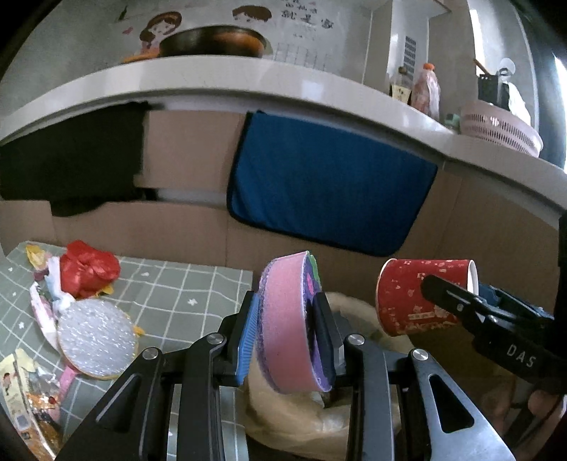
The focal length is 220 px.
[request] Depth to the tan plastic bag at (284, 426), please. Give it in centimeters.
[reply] 15 centimeters
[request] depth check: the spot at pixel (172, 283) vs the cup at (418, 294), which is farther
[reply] the spot at pixel (172, 283)
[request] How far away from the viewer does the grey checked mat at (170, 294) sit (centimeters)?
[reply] 29 centimeters
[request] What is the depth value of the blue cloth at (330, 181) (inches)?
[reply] 13 inches
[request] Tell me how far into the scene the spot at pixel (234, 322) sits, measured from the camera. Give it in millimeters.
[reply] 88 millimeters
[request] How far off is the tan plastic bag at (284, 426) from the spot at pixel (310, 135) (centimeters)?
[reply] 37 centimeters
